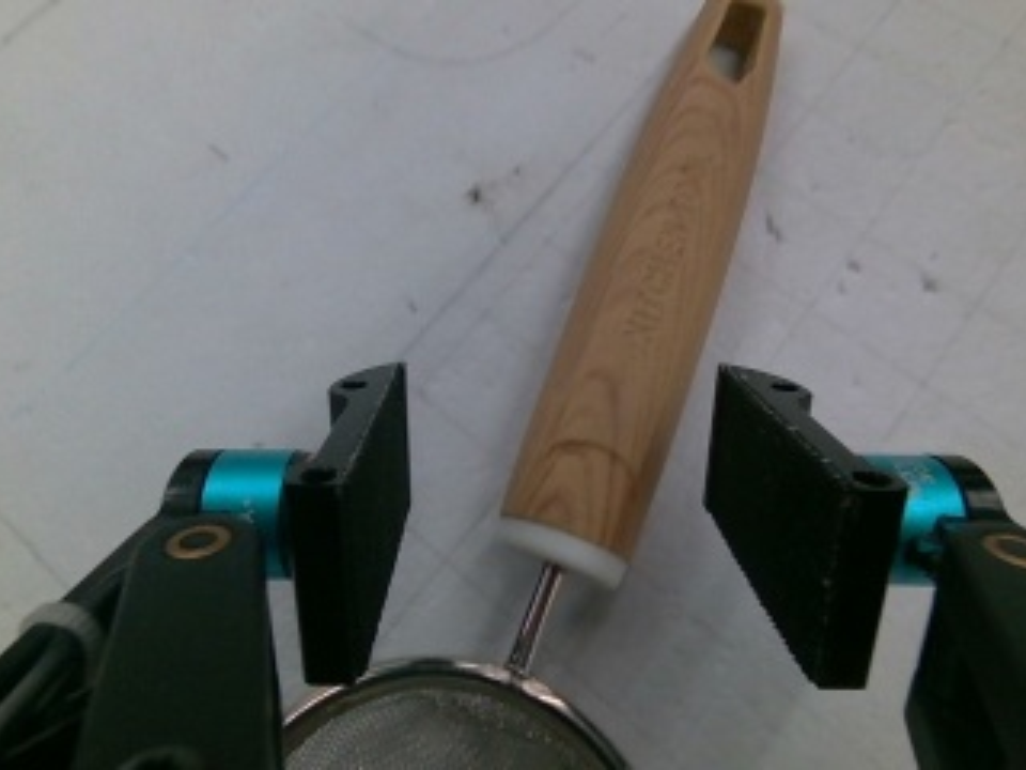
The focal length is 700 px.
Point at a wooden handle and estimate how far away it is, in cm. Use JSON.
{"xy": [604, 418], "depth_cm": 10.7}
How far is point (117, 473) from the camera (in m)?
0.127
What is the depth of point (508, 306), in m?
0.134
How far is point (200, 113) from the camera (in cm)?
15.2
